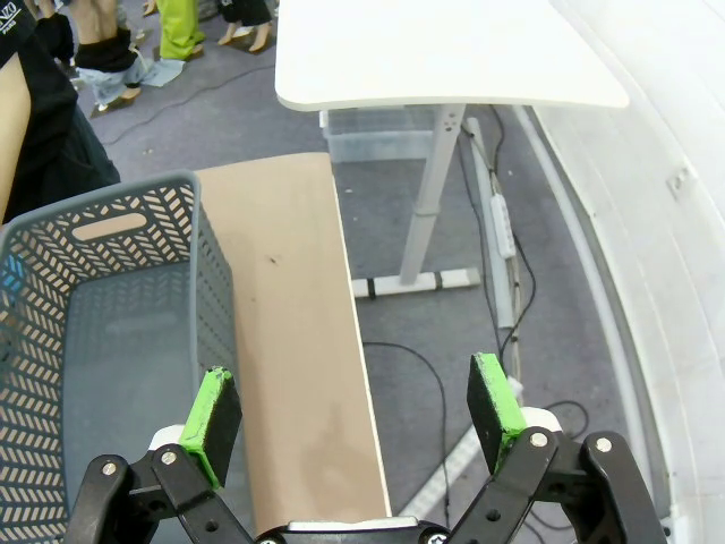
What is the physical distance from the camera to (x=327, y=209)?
0.466 meters

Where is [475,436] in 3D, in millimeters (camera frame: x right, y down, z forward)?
(275, 403, 975)

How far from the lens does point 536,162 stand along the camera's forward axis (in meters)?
1.486

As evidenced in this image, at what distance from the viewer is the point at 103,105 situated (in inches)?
59.15

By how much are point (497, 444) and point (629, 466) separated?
0.035m

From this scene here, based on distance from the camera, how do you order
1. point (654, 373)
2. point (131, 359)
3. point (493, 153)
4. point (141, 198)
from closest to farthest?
point (141, 198) → point (131, 359) → point (654, 373) → point (493, 153)

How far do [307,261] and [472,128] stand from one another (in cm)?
128.3

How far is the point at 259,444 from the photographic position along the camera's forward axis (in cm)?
34.3

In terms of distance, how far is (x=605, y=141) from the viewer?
1066mm

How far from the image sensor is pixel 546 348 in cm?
111.2

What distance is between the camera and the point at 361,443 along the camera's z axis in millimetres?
353

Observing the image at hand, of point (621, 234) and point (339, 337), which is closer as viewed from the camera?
point (339, 337)

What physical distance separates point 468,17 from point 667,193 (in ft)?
2.243

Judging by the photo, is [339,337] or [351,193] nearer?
[339,337]

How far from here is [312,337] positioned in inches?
15.59

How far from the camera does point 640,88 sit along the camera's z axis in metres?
0.871

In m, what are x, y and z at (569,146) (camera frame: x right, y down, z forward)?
(0.693, -0.453, 1.248)

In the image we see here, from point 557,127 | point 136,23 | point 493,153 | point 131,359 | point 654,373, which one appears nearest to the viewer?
point 131,359

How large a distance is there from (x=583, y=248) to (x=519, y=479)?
1342 millimetres

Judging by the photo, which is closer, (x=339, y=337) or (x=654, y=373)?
(x=339, y=337)

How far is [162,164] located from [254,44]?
30.11 inches

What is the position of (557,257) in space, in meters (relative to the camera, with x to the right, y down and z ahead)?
(0.632, -0.070, 1.266)

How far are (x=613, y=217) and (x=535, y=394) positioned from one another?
585 mm
